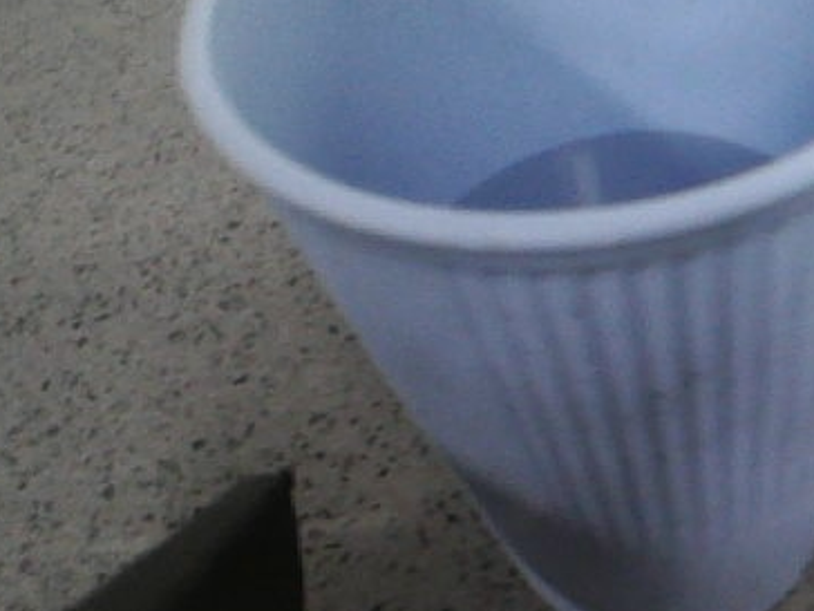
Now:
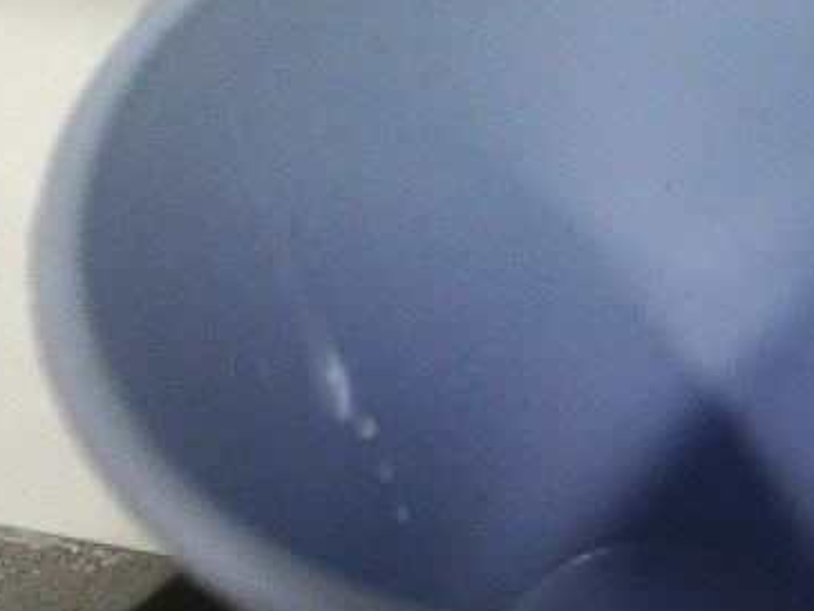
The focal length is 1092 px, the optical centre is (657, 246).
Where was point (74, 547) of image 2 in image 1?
out of view
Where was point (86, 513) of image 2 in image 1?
out of view
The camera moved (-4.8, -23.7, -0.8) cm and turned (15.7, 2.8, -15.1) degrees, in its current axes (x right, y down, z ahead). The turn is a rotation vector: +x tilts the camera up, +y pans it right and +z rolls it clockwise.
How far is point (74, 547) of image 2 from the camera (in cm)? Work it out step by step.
Match in image 1: out of view, so can't triangulate
Depth by eye ≈ 44.7 cm
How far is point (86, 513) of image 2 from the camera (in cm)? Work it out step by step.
Match in image 1: out of view, so can't triangulate
Depth by eye ≈ 45.5 cm
